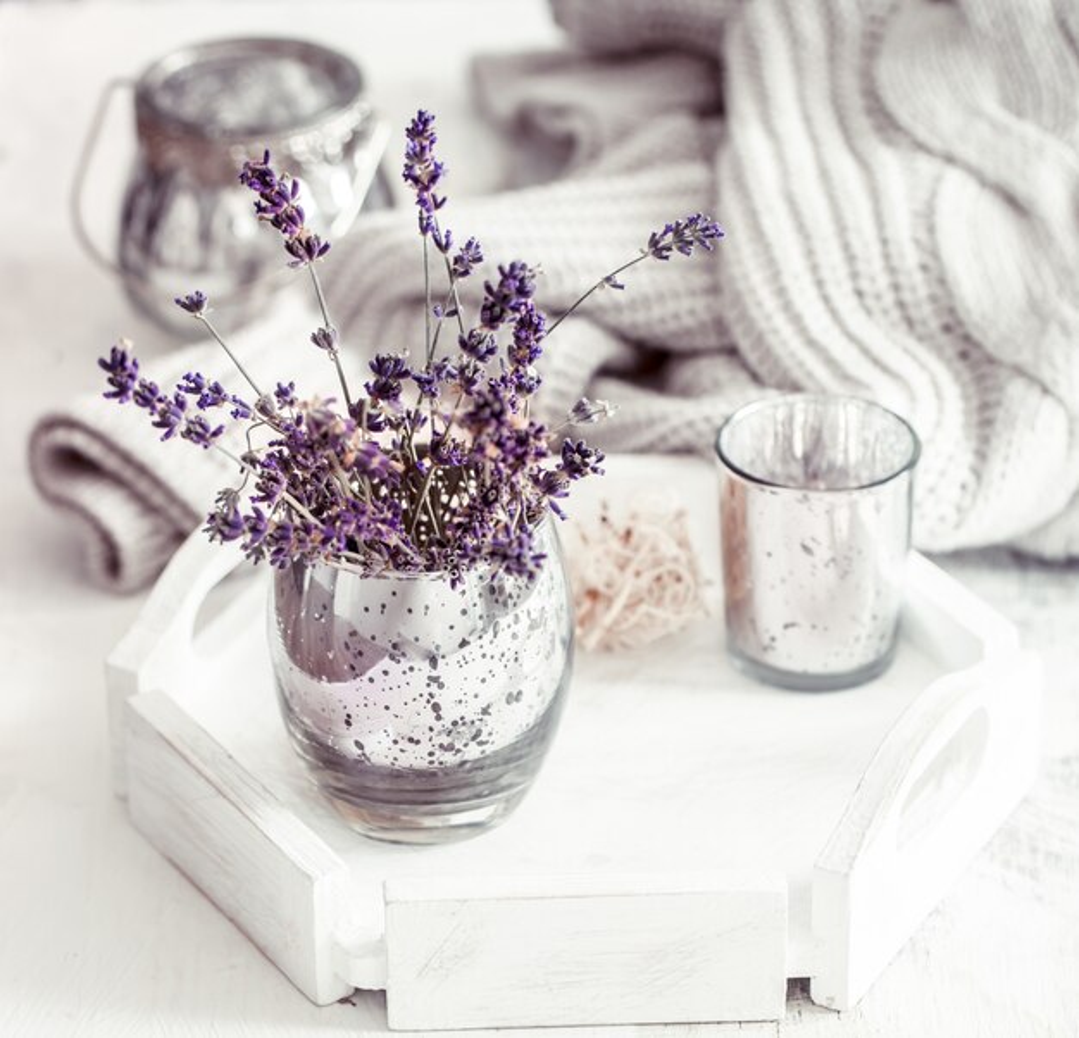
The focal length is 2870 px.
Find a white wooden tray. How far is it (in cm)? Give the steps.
Location: (612, 816)
Edges: (137, 816), (1026, 788)
Span in pixels = √((1026 − 137)² + (816 − 788)²) = 889 px
True span ≈ 26.5 cm
Distance = focal length × true span / span in pixels = 2870 × 26.5 / 889 = 85.6 cm
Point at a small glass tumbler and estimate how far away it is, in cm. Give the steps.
Location: (816, 537)
Edges: (809, 688), (819, 395)
Span in pixels = √((819 − 809)² + (688 − 395)²) = 293 px
True span ≈ 9.4 cm
Distance = focal length × true span / span in pixels = 2870 × 9.4 / 293 = 92.1 cm
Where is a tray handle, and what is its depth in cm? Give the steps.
Location: (924, 794)
Edges: (831, 1007), (1004, 621)
Span in pixels = √((1004 − 831)² + (1007 − 621)²) = 423 px
True span ≈ 12.5 cm
Distance = focal length × true span / span in pixels = 2870 × 12.5 / 423 = 84.8 cm
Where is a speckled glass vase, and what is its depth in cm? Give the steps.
Location: (421, 690)
Edges: (280, 697), (566, 683)
Span in pixels = √((566 − 280)² + (697 − 683)²) = 286 px
True span ≈ 8.2 cm
Distance = focal length × true span / span in pixels = 2870 × 8.2 / 286 = 82.3 cm
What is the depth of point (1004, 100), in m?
1.080
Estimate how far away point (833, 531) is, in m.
0.900
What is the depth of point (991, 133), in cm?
106.1
